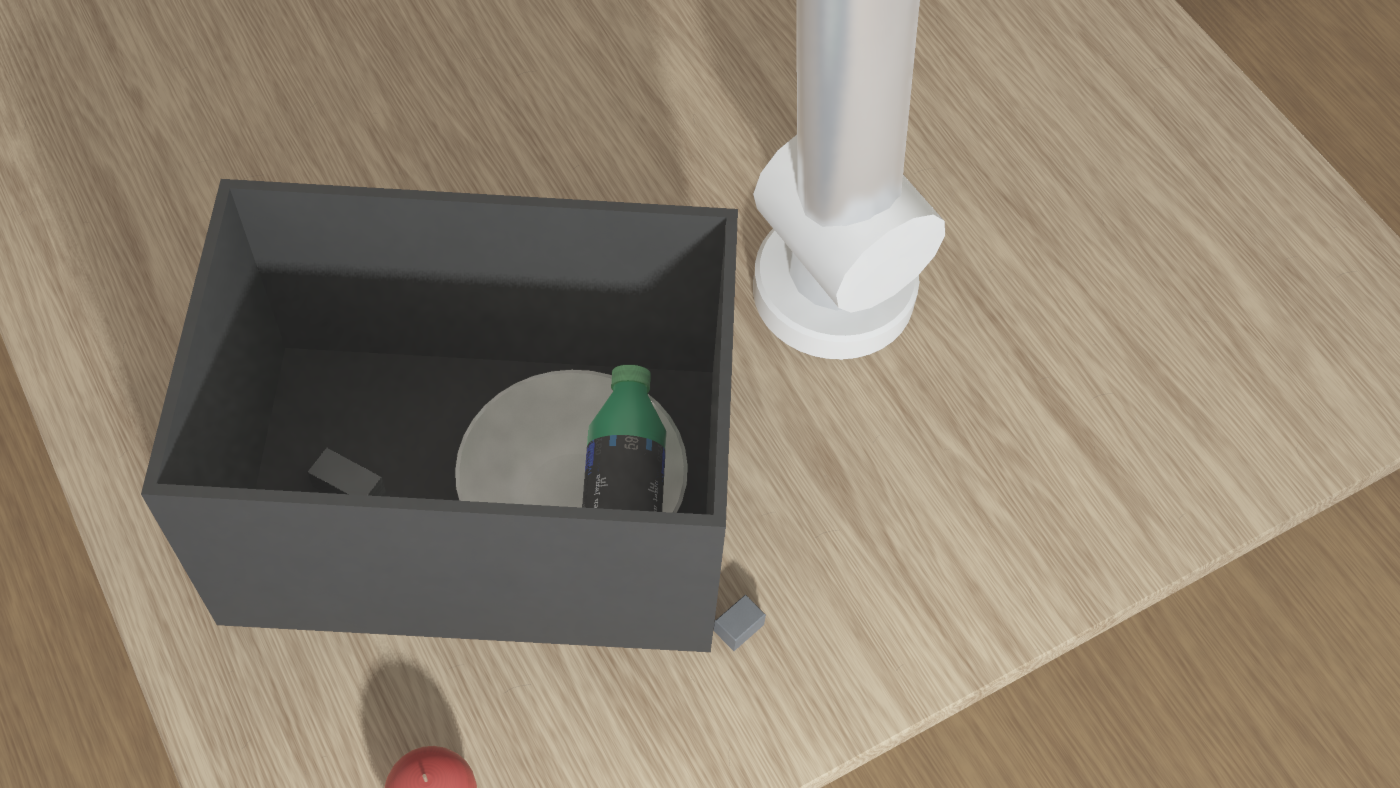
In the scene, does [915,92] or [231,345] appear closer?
[231,345]

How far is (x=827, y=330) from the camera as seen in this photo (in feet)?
4.357

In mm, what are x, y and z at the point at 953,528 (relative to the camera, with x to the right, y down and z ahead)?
(206, 109, 1276)

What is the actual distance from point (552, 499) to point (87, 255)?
48.0 cm

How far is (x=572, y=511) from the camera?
1026mm

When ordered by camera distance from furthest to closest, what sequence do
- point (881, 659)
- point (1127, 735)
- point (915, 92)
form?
point (1127, 735) > point (915, 92) > point (881, 659)

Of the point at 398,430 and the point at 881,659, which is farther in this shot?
the point at 398,430

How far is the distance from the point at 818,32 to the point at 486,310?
38.0 centimetres

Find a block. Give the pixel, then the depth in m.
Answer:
[739, 622], 1.202 m

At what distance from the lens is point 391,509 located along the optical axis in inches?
40.29

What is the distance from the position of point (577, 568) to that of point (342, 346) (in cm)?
36.1

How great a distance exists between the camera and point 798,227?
1264 mm

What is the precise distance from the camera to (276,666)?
1.194 m

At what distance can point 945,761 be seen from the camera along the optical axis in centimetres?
182.8

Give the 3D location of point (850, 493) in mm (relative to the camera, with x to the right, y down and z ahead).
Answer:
(123, 81, 1289)

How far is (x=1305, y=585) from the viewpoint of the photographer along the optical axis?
1962 millimetres

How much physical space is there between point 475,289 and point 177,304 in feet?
0.964

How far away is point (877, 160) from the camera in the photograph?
1.161 metres
